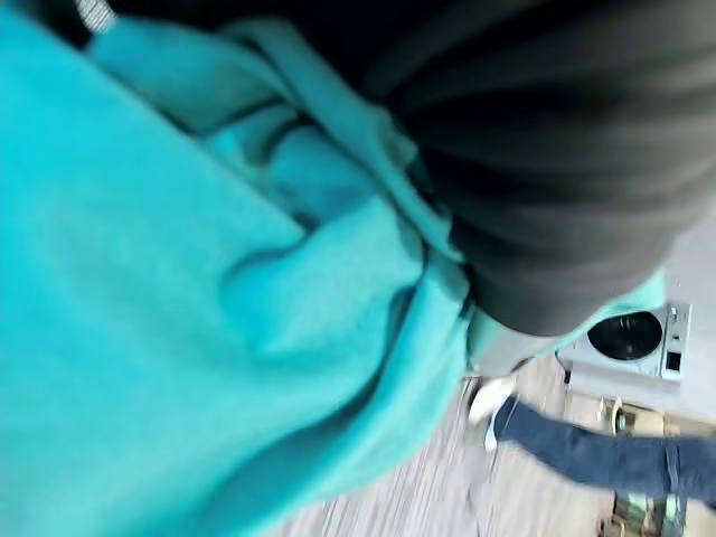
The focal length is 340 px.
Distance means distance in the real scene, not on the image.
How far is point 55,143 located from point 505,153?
8.8cm

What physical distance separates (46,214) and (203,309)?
3.2 cm

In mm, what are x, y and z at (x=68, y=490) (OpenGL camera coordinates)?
(-59, -42, -66)

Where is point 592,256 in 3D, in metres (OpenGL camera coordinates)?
(0.054, 0.005, -0.082)

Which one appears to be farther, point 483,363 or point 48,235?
point 483,363

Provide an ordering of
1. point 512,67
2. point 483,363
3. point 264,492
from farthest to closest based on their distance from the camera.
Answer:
point 483,363
point 264,492
point 512,67

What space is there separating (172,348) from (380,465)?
6.5 centimetres

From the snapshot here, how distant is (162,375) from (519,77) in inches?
3.61

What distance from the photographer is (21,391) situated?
6.1 centimetres

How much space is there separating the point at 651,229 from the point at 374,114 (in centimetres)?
6.8

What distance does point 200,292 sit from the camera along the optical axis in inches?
3.02

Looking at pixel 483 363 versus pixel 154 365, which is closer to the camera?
pixel 154 365

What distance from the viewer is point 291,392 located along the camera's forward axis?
0.259 feet

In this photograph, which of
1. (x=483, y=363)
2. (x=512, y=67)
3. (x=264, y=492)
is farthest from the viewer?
(x=483, y=363)

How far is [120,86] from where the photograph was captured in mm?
67

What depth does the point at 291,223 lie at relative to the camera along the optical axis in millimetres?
77

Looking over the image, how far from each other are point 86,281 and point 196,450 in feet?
0.144

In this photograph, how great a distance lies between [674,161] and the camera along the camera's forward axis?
0.218ft

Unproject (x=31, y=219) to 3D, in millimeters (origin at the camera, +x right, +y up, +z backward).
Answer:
(-61, 11, -61)

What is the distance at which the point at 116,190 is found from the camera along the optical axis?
6.9 cm

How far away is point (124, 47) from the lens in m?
0.072

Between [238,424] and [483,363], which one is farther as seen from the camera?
[483,363]

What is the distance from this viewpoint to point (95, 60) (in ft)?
0.231
